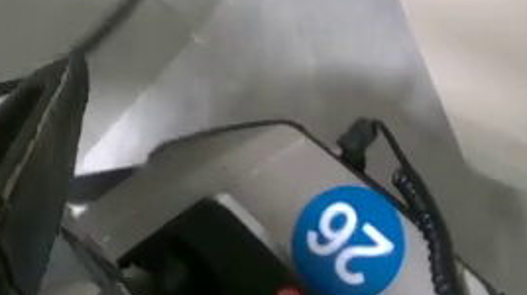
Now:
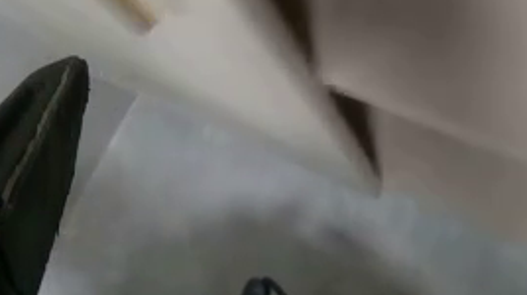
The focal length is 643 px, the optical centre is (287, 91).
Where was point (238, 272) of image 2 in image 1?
[350, 118]
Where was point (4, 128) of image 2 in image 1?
on the gripper
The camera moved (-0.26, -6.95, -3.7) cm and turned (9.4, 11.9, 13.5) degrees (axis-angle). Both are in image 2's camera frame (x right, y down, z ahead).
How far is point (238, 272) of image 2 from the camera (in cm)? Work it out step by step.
Match in image 1: (350, 118)
Lens distortion: small
Without the rotation = (350, 118) rotated by (-9.4, -11.9, -13.5) degrees = (234, 225)
Disparity in y = 225 - 272 = -47 px
Pixels from centre = 225 - 91 = 134 px
Depth = (focal length * move down - pixels from centre * move ahead) / disparity = (643 * (-6.95) - 134 * (-3.7)) / (-47) = (-4468.85 - (-495.8)) / (-47) = -3973.05 / (-47) = 84.5 cm
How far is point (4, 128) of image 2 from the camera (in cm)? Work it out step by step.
Match in image 1: it moves with the camera, so can't triangulate
Depth by eye ~ 10.7 cm
